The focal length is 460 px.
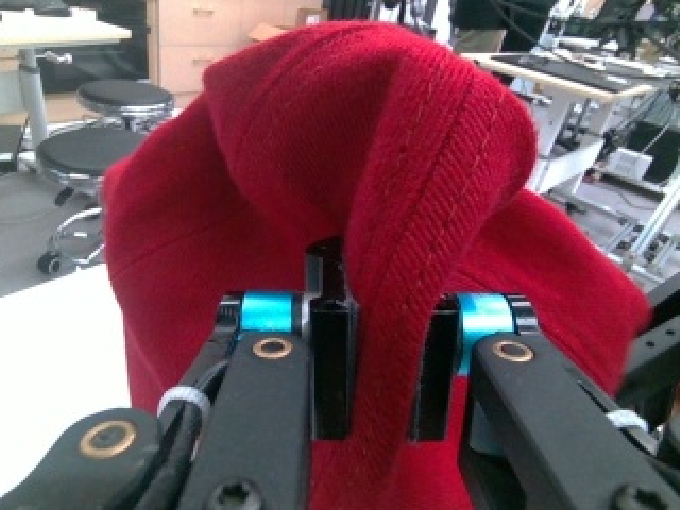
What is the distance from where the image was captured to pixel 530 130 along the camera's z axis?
0.084 metres

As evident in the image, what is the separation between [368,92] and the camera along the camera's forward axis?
0.084 metres

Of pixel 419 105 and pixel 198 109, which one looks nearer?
pixel 419 105

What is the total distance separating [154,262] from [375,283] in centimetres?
7.7

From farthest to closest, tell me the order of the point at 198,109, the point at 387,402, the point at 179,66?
the point at 179,66 → the point at 198,109 → the point at 387,402

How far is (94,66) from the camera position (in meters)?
2.279

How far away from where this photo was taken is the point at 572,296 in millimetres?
118

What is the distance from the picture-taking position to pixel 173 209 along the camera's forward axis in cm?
12.7

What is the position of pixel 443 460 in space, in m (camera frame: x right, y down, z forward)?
(0.021, 0.042, 0.094)

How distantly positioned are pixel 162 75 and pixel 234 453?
3.010 metres

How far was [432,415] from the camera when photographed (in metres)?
0.087

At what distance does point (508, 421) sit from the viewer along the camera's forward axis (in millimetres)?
61

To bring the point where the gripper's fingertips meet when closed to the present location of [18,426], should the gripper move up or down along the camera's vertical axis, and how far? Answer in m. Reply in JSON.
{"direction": "down", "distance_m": 0.109}

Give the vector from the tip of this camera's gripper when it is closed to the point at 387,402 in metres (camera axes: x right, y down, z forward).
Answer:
(0.004, 0.019, -0.032)

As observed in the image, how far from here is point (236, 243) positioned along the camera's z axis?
123 mm

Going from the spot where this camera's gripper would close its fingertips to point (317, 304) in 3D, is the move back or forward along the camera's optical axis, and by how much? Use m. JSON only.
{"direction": "back", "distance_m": 0.030}

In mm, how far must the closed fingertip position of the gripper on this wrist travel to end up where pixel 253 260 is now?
29

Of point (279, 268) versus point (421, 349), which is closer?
point (421, 349)

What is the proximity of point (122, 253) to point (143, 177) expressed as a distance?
0.078 ft

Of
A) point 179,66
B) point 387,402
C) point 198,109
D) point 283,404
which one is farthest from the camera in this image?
point 179,66

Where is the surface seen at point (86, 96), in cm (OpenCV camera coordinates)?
(-86.1, -53.6, 151.8)

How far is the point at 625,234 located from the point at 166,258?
8.666 feet

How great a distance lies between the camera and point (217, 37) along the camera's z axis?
111.13 inches

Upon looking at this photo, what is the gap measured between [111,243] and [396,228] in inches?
3.78

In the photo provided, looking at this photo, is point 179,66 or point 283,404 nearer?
point 283,404

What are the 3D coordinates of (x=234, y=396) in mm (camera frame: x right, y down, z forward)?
(-14, 19, 62)
